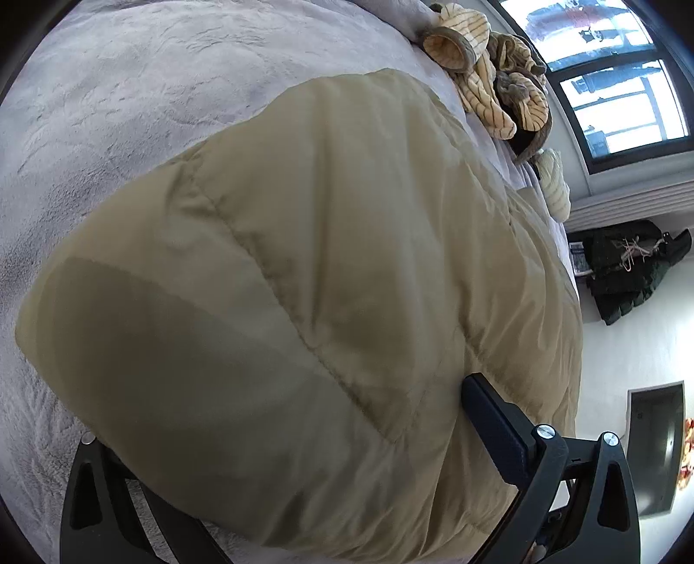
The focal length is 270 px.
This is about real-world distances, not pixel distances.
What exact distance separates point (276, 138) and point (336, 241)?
43 mm

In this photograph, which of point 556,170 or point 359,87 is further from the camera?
point 556,170

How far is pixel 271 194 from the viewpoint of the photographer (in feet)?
0.261

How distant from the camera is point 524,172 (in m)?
0.521

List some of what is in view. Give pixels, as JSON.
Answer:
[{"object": "bed", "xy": [108, 109]}]

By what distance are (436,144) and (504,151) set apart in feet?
1.681

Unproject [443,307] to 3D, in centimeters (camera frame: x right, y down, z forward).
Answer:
(3.8, 0.5, 10.3)

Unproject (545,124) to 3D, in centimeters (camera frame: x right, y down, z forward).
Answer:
(49.4, -42.6, 42.8)

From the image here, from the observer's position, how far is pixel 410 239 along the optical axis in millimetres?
95

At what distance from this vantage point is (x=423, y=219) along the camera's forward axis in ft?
0.338

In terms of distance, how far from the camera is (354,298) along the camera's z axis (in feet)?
0.283

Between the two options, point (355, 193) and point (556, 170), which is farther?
point (556, 170)

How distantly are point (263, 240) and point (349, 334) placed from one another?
0.134ft

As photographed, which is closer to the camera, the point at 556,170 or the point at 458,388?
the point at 458,388

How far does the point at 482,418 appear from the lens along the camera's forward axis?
8.6 centimetres

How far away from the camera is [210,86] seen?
9.7 centimetres

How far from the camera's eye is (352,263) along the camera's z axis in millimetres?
86

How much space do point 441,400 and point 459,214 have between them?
0.269 feet
